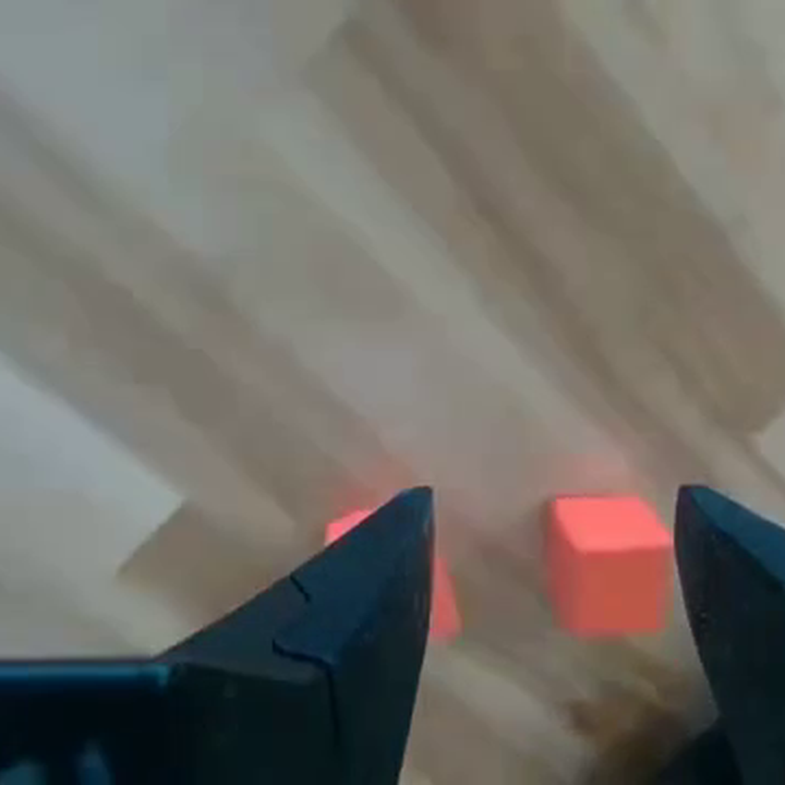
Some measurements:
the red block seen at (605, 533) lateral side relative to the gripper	right
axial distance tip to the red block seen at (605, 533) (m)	0.083
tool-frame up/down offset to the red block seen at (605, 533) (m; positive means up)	-0.054
